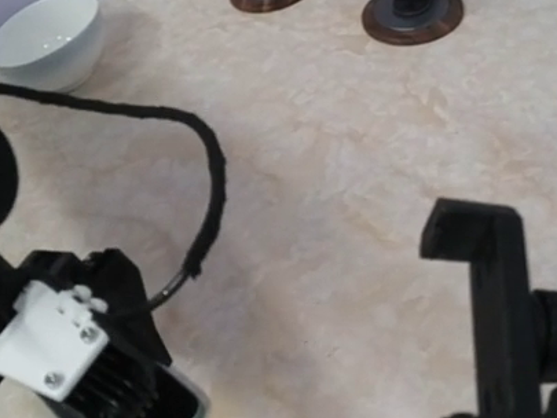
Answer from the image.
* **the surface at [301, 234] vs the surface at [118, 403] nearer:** surface at [118, 403]
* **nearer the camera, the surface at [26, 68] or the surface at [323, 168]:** surface at [323, 168]
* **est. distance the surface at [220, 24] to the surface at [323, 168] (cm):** 24.8
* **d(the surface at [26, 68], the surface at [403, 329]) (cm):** 42.3
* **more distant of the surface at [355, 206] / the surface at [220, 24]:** surface at [220, 24]
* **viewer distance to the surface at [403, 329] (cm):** 42.2
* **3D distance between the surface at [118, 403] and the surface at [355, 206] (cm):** 25.4
